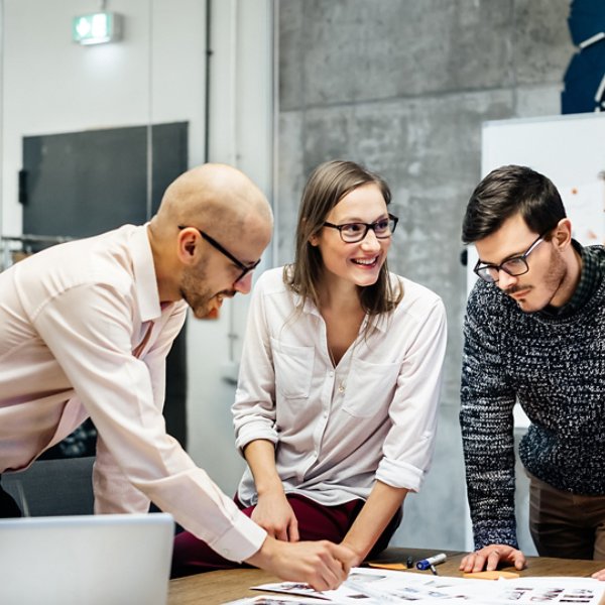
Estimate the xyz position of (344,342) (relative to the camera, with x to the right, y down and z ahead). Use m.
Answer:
(0.11, 0.11, 2.57)

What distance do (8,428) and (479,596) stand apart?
94 centimetres

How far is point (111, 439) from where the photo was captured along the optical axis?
1.66m

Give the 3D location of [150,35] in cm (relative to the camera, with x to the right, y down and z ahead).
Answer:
(-78, -137, 498)

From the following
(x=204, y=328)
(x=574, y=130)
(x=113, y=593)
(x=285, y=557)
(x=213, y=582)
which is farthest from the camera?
(x=204, y=328)

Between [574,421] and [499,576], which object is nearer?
[499,576]

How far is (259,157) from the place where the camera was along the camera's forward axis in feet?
17.8

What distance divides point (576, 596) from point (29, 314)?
43.9 inches

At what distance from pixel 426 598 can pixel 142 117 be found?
359 centimetres

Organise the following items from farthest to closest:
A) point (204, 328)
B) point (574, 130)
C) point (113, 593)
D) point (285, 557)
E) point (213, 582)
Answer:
1. point (204, 328)
2. point (574, 130)
3. point (213, 582)
4. point (285, 557)
5. point (113, 593)

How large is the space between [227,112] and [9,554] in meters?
4.31

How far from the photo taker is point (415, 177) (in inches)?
198

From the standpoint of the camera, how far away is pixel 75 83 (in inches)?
180

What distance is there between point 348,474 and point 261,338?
0.43 metres

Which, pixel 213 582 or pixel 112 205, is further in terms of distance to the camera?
pixel 112 205

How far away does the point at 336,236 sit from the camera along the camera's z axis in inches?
97.7

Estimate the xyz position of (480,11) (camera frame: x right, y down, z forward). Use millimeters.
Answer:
(895, -1463, 4863)

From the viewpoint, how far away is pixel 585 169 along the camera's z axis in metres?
4.26

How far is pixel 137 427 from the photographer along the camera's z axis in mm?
1642

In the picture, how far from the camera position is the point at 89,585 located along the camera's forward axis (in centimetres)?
131

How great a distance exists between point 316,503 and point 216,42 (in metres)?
3.49

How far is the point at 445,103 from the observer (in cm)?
495

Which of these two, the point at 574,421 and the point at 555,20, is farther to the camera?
the point at 555,20
